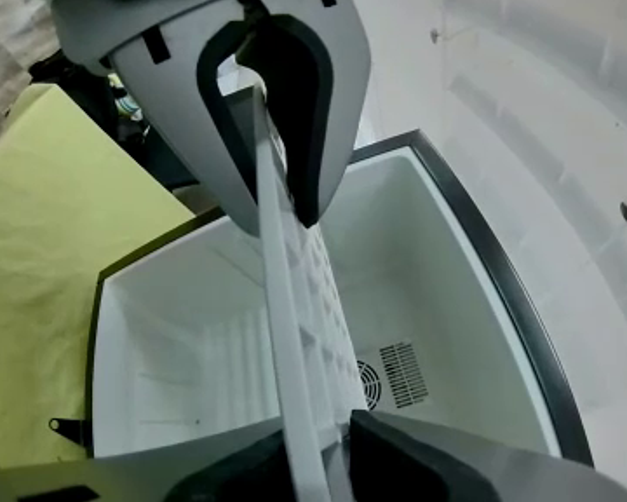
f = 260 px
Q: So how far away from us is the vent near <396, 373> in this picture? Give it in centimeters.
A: 33.4 centimeters or so.
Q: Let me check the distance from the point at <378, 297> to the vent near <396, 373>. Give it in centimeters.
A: About 12.1 centimeters, straight-line.
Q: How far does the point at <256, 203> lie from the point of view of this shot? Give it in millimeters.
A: Depth: 113 millimeters.
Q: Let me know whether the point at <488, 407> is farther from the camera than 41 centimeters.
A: no
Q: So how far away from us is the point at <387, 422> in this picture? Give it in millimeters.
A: Approximately 88 millimeters.
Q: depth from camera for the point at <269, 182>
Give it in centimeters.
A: 11.1 centimeters.
